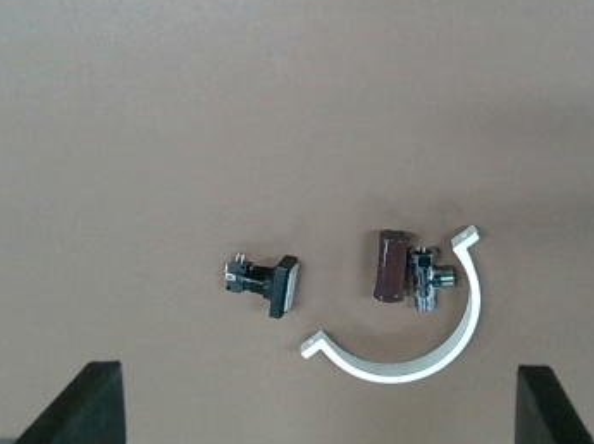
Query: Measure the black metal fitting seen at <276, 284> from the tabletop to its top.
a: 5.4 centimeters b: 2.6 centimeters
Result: b
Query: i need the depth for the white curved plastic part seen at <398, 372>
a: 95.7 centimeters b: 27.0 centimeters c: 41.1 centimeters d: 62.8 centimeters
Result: d
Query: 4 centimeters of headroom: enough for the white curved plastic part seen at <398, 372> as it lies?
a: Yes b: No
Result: a
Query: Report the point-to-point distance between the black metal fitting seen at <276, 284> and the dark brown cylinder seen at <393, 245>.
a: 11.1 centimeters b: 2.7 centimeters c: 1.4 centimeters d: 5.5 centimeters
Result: a
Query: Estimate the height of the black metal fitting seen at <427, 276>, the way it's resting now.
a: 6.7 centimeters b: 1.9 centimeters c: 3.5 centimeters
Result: b
